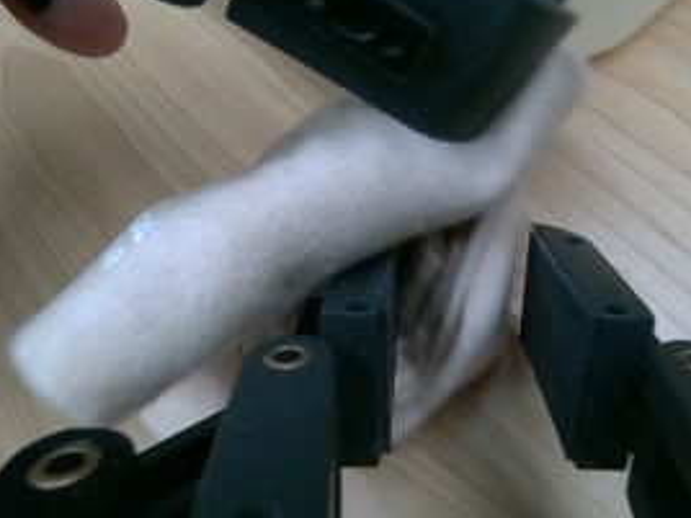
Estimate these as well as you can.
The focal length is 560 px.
**What is the depth value of point <382, 503>?**
Close to 10.1 centimetres.

**Tell me whether point <475, 210> is closer to the camera than point <524, 408>. (Y/N)**
Y

**In this image, is point <550, 99> over 10 centimetres away from the camera? (Y/N)**
N

**how far away is point <545, 483> from the camera in this shot**
I'd say 9.6 centimetres.

**So how far is point <210, 387> from point <101, 114>?**
Close to 10.2 centimetres.

**I'm trying to figure out if point <210, 387> or point <101, 114> is closer to the camera. Which?**
Point <210, 387> is in front.

